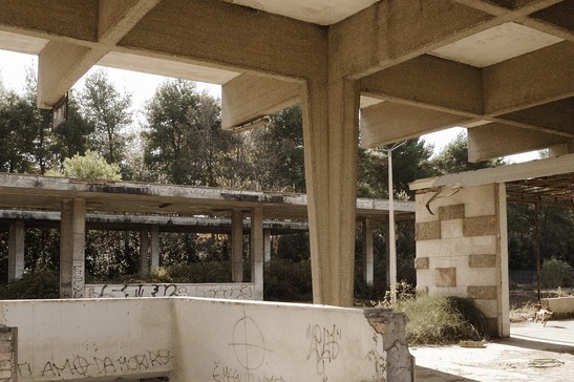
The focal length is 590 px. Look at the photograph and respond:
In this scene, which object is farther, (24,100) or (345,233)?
(24,100)

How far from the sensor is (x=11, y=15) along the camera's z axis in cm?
912

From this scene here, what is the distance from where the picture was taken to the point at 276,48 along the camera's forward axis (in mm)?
11524

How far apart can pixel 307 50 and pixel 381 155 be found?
3349 cm

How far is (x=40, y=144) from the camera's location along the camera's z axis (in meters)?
47.4

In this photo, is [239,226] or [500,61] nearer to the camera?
[500,61]

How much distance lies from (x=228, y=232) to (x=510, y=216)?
75.0 feet

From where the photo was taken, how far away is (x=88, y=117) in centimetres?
5135

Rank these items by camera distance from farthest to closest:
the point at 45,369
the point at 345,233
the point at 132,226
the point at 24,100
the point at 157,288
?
the point at 24,100 > the point at 132,226 > the point at 157,288 > the point at 45,369 > the point at 345,233

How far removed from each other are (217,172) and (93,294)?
24.1 metres

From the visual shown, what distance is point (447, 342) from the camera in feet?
45.9

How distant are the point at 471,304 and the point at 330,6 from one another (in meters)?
8.49

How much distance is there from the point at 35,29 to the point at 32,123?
40.9 metres

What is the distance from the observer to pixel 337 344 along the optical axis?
8594 millimetres

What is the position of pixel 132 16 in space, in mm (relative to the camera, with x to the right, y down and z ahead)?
(-2094, -2377, 8446)

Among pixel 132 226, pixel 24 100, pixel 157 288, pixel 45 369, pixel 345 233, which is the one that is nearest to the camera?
pixel 345 233

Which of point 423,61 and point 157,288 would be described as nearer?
point 423,61

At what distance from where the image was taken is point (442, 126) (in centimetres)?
1584

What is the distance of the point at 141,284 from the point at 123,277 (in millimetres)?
4816

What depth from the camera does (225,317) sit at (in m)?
12.5

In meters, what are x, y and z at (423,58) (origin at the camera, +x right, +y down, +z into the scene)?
(3.04, -2.95, 13.24)

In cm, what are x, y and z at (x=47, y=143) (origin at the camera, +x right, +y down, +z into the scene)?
(-1840, -362, 4761)

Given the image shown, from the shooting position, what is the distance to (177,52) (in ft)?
34.4
